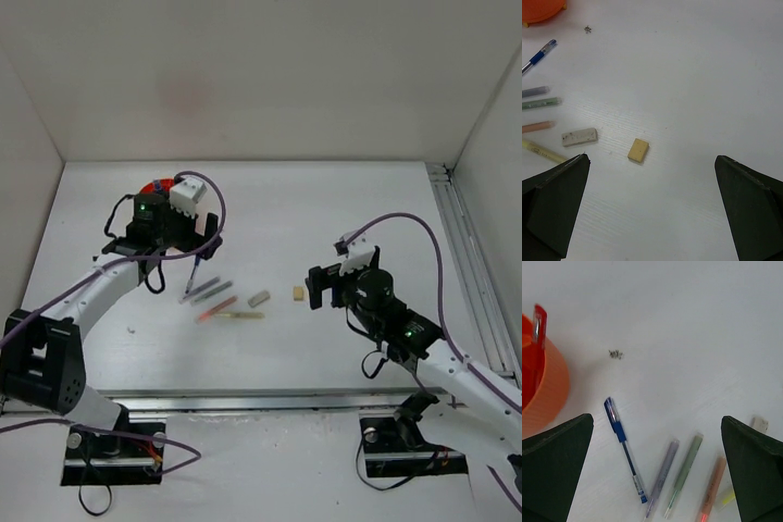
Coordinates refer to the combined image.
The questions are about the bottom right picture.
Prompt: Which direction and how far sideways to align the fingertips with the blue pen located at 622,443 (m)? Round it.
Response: left by 0.05m

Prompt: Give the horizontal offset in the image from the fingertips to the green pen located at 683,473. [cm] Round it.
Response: right by 3cm

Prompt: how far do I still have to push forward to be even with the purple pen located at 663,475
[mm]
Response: 14mm

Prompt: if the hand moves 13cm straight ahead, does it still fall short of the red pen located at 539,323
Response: nope

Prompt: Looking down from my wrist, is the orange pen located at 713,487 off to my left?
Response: nope

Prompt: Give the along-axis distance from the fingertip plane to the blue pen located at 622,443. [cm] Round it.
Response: 5cm

